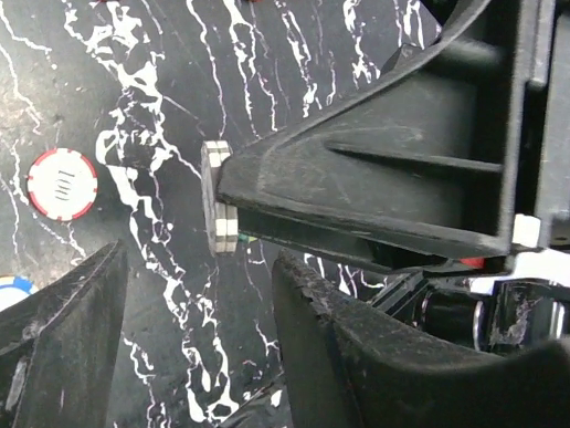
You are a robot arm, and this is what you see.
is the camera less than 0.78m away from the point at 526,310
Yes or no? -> Yes.
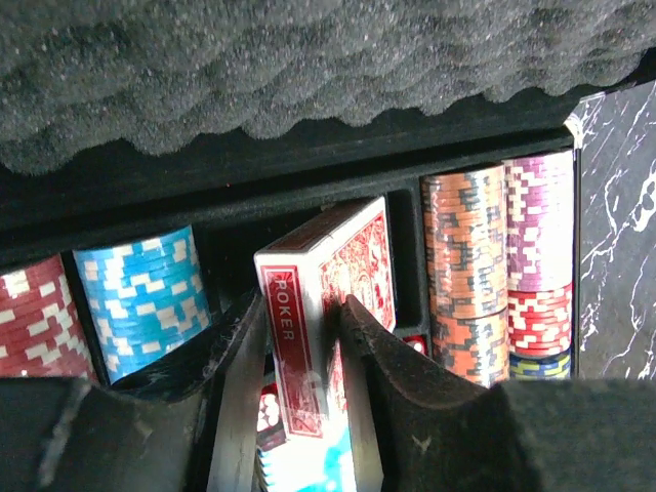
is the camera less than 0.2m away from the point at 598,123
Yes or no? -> No.
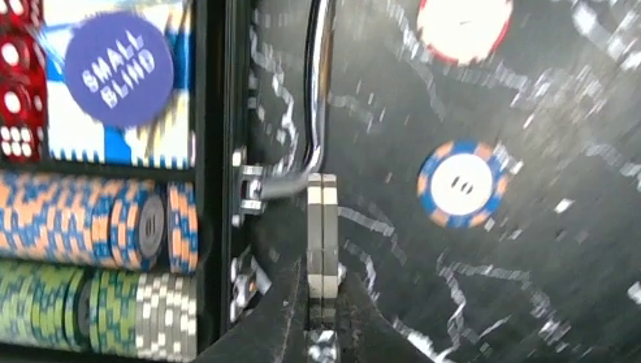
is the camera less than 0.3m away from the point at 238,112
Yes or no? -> Yes.
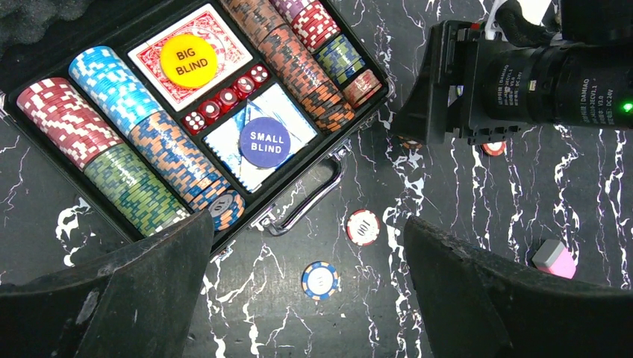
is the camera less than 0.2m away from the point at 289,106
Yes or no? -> No.
